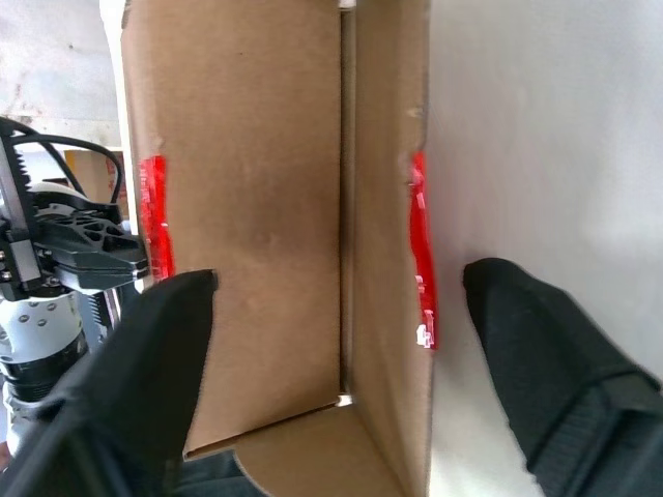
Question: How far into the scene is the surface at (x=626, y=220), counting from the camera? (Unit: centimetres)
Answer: Roughly 8.8 centimetres

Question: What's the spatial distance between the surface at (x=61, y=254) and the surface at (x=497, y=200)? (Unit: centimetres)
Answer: Roughly 17.9 centimetres

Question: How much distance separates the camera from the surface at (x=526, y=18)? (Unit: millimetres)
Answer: Roughly 99 millimetres

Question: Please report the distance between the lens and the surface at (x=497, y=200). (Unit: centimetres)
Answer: Roughly 10.8 centimetres

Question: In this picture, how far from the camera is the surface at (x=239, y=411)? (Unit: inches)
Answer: Roughly 5.8 inches

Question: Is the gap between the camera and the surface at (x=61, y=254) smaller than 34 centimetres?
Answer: Yes

